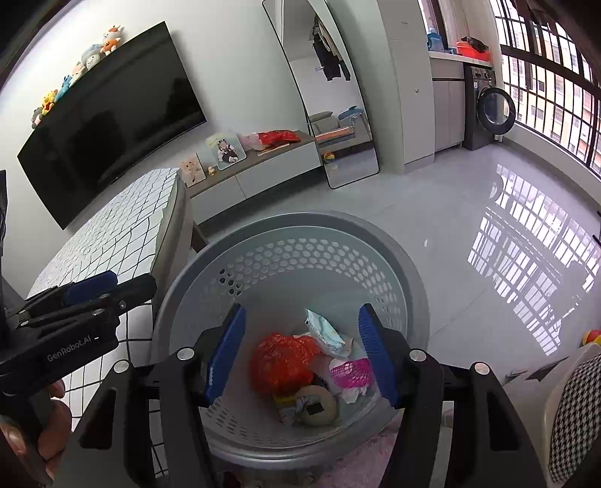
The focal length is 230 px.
The estimated depth of the orange bag @ (282, 360) from the camera is thirty-three centimetres.
The camera's distance to the pale wrapper @ (327, 334) comes out to thirty-six centimetres.
In the real scene, the pink shuttlecock @ (351, 372) and the pale wrapper @ (327, 334) are separated by eight centimetres, point to point.
Comparing the pink shuttlecock @ (351, 372) and the surface at (219, 202), the more distant object is the surface at (219, 202).
The surface at (144, 362) and the surface at (479, 163) differ in depth, and the closer of them is the surface at (144, 362).
Measured point to point, the orange bag @ (282, 360) and the surface at (219, 202) are one hundred twenty-four centimetres apart.
The estimated distance from the surface at (270, 302) to the surface at (479, 163) is two hundred two centimetres.
